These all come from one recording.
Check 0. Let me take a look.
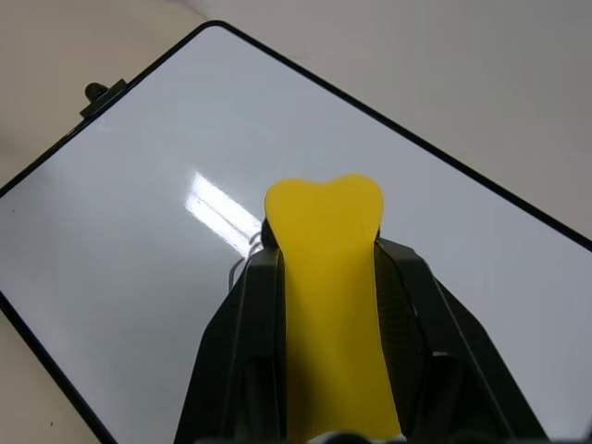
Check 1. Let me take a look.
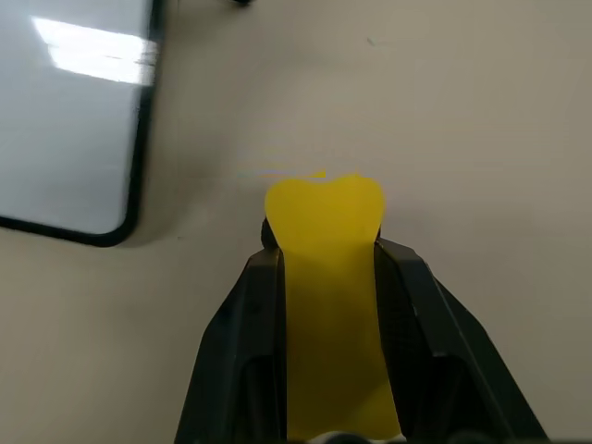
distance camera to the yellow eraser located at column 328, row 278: 0.090 m.
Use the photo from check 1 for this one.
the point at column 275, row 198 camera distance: 0.095 m.
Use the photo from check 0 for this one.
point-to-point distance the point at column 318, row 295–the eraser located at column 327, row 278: 0.005 m.
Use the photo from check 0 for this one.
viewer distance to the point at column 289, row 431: 0.087 m.
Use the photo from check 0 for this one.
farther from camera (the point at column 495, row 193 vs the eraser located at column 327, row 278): The point at column 495, row 193.
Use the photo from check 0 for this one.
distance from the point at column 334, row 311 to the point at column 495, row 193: 0.110 m.
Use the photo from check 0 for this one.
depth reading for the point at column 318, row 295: 0.093 m.
